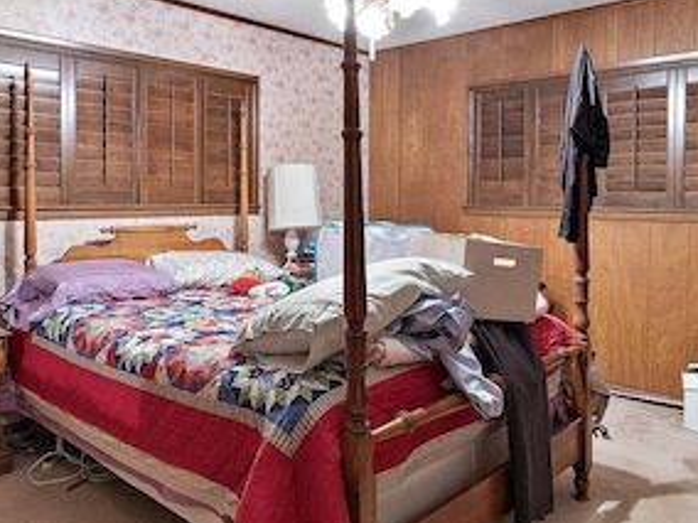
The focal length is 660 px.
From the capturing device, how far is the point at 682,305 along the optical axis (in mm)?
4212

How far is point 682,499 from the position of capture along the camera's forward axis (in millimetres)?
2953

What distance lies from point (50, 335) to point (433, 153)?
10.9ft

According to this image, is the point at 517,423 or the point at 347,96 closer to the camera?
the point at 347,96

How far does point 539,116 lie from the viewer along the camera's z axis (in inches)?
186

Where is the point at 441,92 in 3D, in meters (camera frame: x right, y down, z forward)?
(0.70, -1.34, 5.22)

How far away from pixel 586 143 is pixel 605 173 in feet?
5.42

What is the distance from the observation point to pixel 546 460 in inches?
99.2

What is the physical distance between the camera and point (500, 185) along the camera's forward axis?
497 centimetres

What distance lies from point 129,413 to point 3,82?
2.11 metres

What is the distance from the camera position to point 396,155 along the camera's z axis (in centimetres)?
554

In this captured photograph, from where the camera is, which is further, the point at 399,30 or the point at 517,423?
the point at 399,30

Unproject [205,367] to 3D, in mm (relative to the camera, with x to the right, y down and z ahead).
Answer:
(-469, 336, 2126)

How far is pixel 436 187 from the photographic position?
5324 millimetres

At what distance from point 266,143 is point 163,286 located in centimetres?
168

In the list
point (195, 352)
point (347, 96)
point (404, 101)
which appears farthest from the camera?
point (404, 101)

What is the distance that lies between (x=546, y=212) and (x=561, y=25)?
1.27m

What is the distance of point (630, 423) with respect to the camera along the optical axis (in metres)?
3.93

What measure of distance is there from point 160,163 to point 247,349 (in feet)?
7.95

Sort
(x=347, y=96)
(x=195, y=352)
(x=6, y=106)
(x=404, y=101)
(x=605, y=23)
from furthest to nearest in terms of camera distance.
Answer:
(x=404, y=101) > (x=605, y=23) > (x=6, y=106) > (x=195, y=352) > (x=347, y=96)

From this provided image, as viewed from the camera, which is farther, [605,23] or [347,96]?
[605,23]

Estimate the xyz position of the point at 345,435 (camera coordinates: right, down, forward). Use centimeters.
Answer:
(-2, 47, 181)

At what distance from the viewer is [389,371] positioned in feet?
6.76
